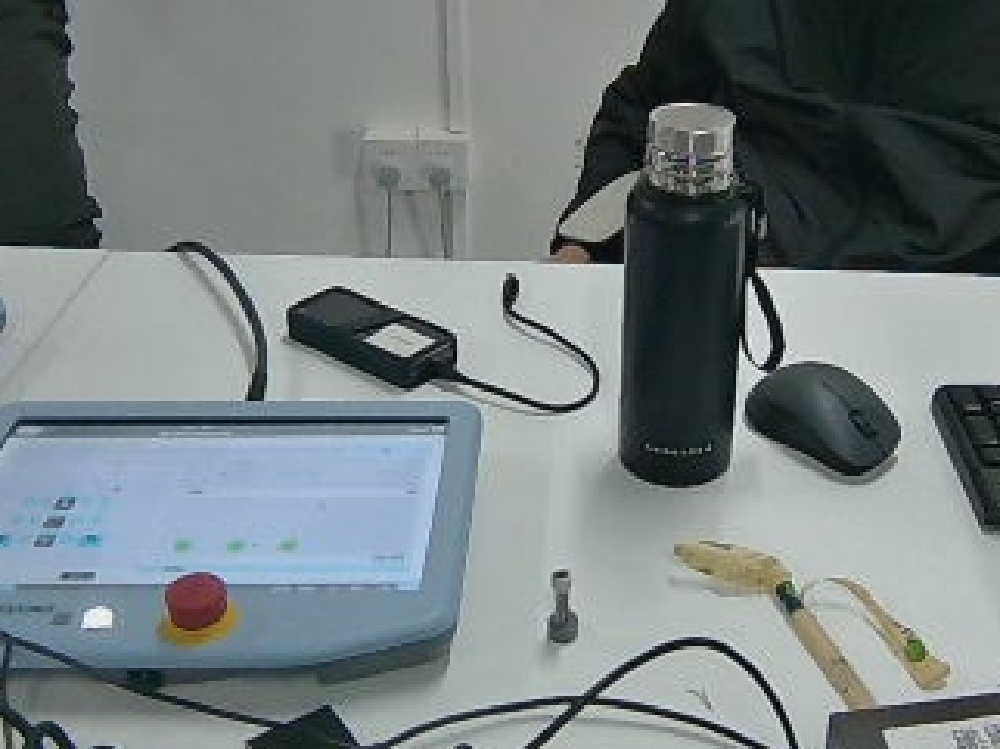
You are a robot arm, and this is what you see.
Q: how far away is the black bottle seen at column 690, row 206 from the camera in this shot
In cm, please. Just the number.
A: 79.1
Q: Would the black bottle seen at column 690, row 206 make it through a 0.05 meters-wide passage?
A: No
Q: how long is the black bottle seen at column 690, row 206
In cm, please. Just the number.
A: 22.9
